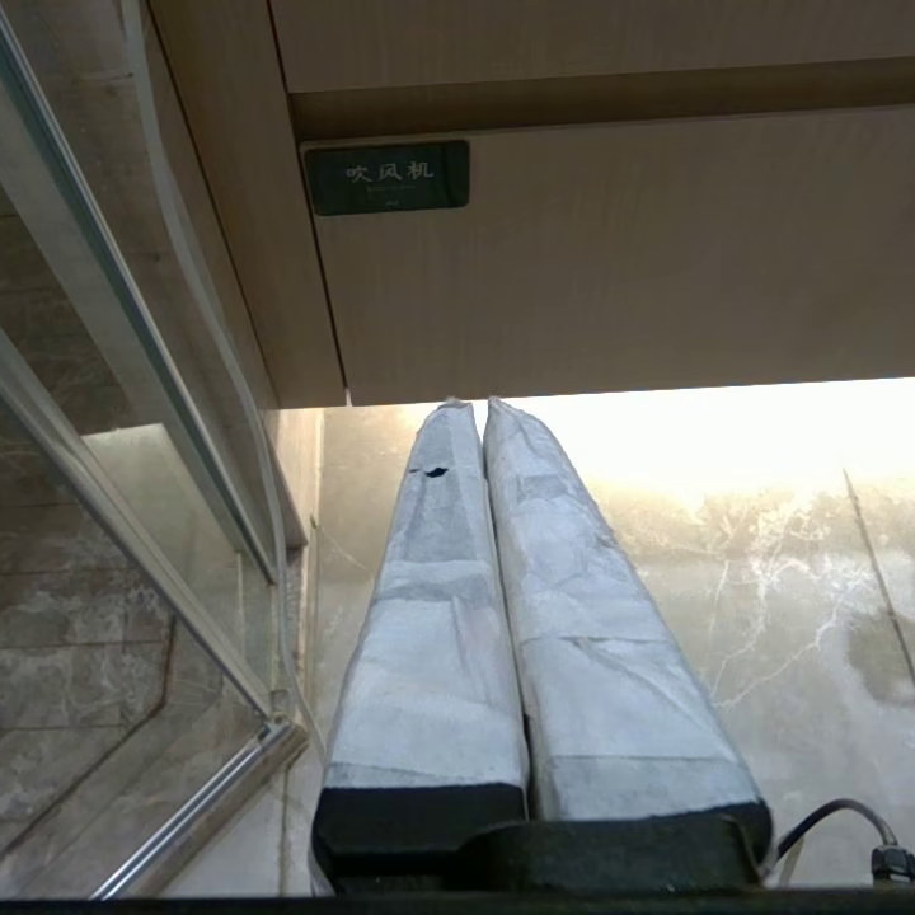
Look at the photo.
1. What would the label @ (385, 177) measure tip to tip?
3.9 inches
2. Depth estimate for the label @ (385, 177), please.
19.7 inches
